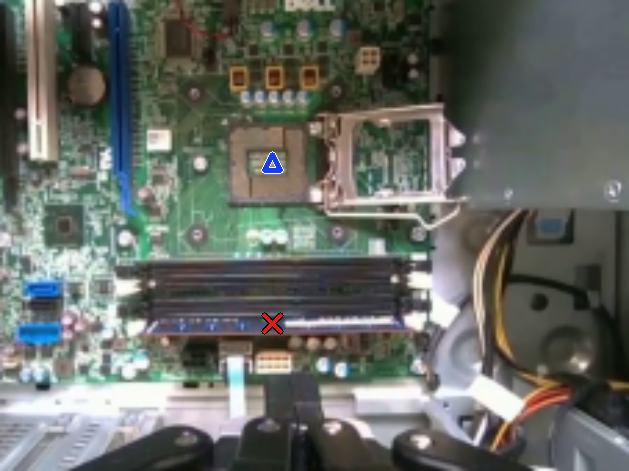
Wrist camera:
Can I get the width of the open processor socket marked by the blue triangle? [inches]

1.6

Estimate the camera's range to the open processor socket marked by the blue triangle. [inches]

10.8

